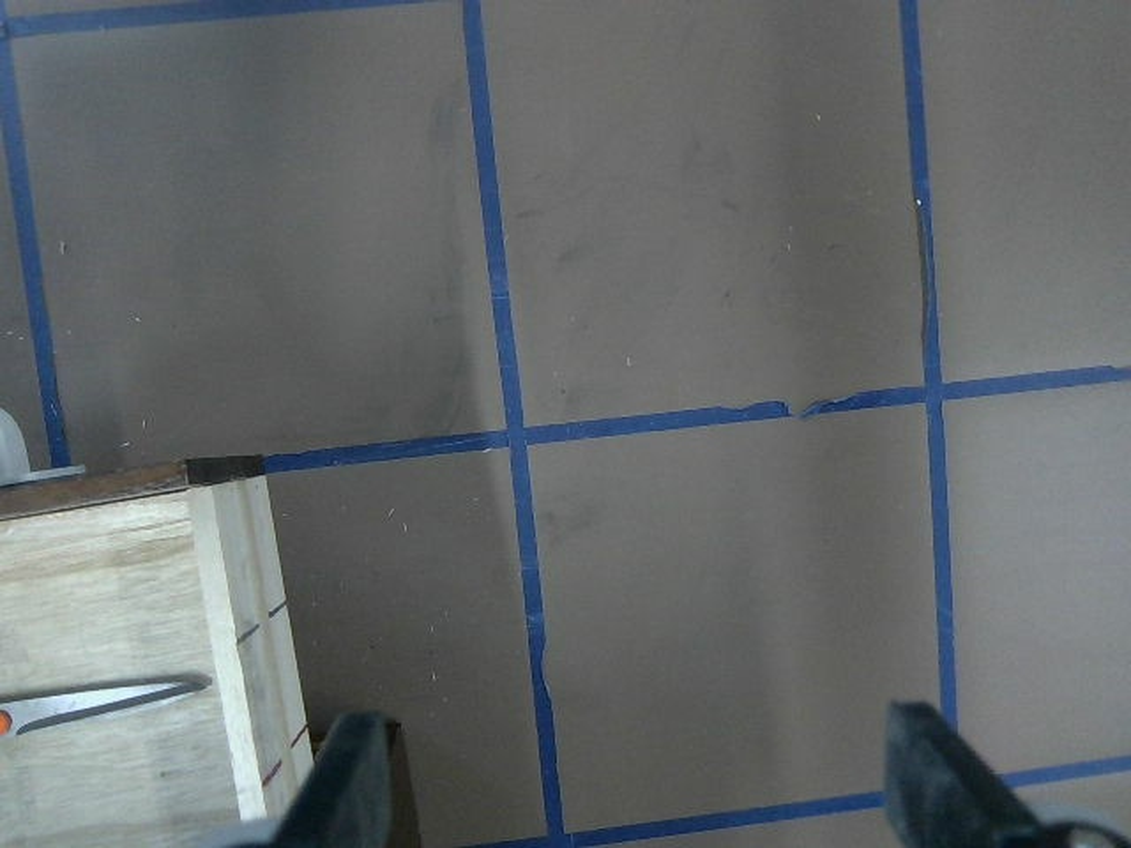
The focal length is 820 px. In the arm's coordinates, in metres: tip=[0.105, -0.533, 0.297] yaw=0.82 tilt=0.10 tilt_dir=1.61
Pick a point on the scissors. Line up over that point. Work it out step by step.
Scissors: at (29, 714)
Going straight down, the gripper lands at: (558, 513)
Offset right in the picture ≈ -0.222 m
Offset up in the picture ≈ -0.060 m
Picture right, in the arm's axes = (cos(yaw), sin(yaw)) = (cos(0.82), sin(0.82)) = (0.682, 0.731)
Picture up, in the arm's axes = (-sin(yaw), cos(yaw)) = (-0.731, 0.682)
Move = offset right × picture right + offset up × picture up = -0.222 × (0.682, 0.731) + (-0.060) × (-0.731, 0.682) = (-0.108, -0.203) m
New position = tip + move = (0.105, -0.533) + (-0.108, -0.203) = (-0.003, -0.736) m
Distance to move = √((-0.108)² + (-0.203)²) = 0.230 m
Lined up to begin with (within 0.02 m)? 0.230 ≥ 0.02, so no
